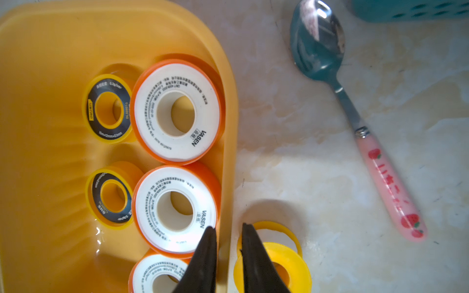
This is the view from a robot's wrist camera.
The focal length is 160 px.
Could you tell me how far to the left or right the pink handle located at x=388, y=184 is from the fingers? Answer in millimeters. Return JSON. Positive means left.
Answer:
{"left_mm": -113}
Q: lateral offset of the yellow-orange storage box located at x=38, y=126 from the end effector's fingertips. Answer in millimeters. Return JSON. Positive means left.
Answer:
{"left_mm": 158}
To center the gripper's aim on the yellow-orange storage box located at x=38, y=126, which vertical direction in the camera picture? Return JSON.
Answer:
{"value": "up"}
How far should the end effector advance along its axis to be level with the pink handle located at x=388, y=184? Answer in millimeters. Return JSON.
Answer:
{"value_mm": 31}
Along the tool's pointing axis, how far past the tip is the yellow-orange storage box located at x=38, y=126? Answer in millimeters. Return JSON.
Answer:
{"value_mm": 61}
